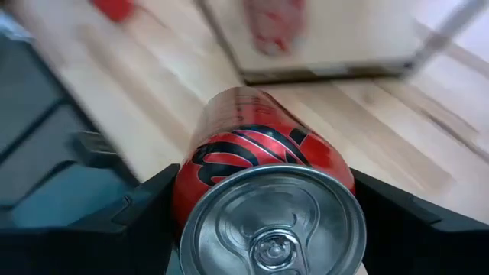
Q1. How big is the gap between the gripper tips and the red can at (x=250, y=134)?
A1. 1.6 in

